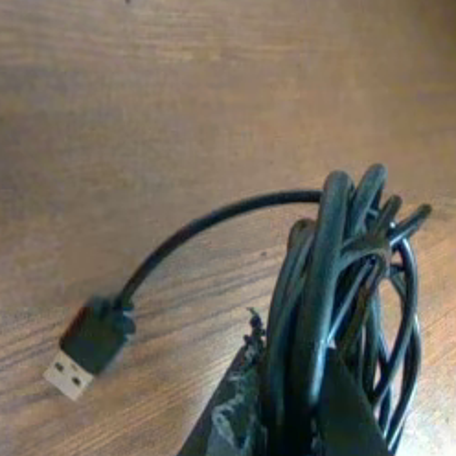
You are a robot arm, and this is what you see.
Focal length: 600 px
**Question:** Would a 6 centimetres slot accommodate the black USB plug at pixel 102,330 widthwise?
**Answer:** yes

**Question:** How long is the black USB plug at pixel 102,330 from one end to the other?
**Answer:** approx. 4.5 centimetres

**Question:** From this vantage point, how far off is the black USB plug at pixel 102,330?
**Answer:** approx. 28.4 centimetres

